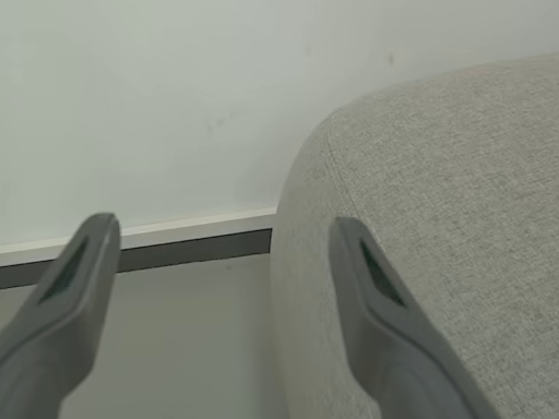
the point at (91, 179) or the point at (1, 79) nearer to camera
point at (1, 79)
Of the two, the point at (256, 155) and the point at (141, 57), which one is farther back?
point at (256, 155)
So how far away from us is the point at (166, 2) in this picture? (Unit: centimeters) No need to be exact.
52
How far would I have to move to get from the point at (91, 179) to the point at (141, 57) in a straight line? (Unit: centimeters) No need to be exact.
17
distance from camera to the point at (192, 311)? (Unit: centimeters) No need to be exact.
66
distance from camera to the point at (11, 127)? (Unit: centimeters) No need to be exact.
57
